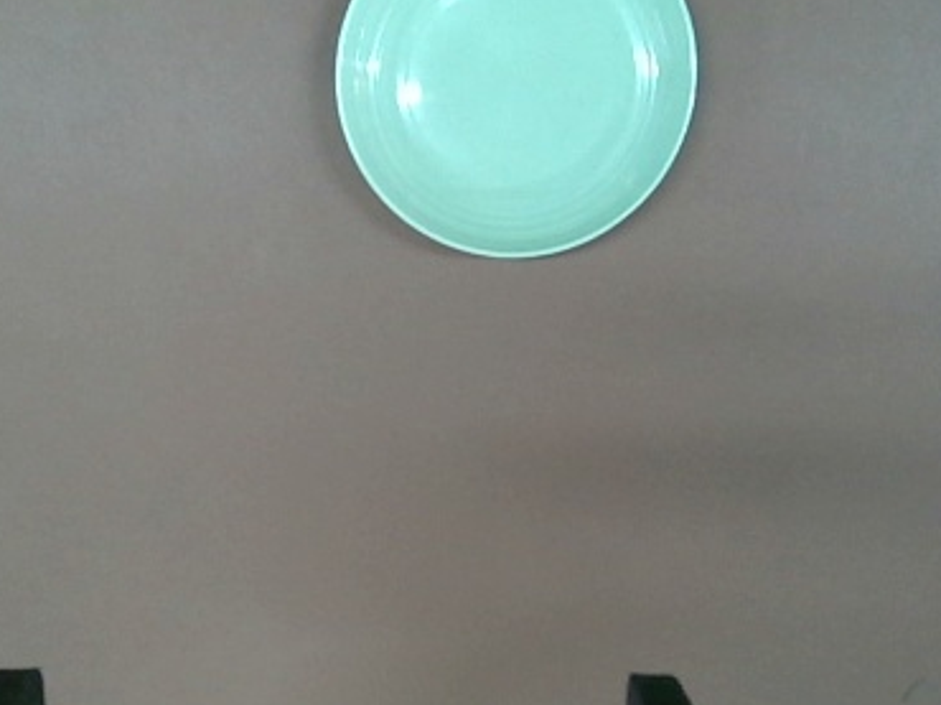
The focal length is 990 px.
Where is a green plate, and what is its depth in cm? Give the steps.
Position in the image: (517, 72)
Opposite edges: (336, 73), (698, 73)
Span in pixels = 698 - 336 = 362 px
Real span ≈ 20.0 cm
Distance from the camera = focal length * real span / span in pixels = 990 * 20.0 / 362 = 54.7 cm
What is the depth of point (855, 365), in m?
0.593
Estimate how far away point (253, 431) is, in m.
0.612
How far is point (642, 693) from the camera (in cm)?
14.4
